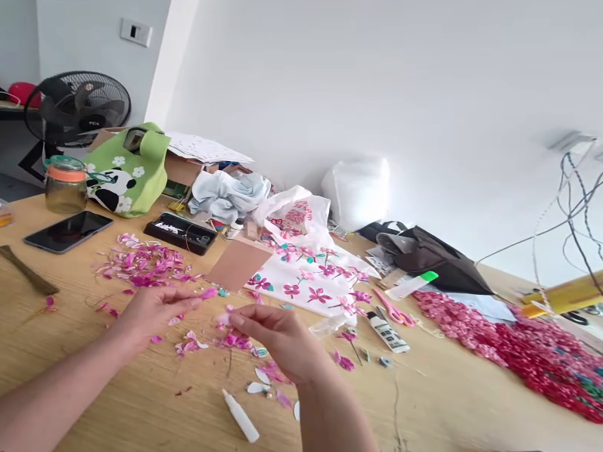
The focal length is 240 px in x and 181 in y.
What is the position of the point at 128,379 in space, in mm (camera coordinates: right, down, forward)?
(-205, 254, 241)

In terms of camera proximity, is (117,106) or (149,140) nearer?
(149,140)

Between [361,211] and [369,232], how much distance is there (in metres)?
0.13

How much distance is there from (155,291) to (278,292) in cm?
30.1

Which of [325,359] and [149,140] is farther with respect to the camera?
[149,140]

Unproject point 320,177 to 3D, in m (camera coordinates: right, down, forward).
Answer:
(0.080, -0.316, 1.271)

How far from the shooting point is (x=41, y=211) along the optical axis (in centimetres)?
36.0

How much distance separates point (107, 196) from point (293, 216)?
585 mm

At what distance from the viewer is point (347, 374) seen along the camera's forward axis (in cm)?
44.8

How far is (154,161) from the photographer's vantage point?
44.5 centimetres

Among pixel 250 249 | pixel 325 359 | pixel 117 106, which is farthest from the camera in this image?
pixel 117 106

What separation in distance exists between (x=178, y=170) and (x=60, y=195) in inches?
12.07

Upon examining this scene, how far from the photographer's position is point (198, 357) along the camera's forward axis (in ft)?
1.03

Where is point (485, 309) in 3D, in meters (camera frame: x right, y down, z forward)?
(0.575, 0.371, 1.051)

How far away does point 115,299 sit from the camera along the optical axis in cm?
30.6

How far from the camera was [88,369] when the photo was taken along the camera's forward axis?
0.17 m

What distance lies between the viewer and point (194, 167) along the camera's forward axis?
60.2cm

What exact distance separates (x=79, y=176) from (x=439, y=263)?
1.07 meters

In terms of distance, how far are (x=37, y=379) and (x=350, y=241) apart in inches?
40.32

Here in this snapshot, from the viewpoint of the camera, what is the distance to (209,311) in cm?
38.7

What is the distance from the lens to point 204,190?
672 mm

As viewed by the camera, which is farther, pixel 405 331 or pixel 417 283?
pixel 417 283

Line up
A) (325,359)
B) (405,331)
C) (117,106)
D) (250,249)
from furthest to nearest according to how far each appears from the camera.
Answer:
(117,106), (405,331), (250,249), (325,359)
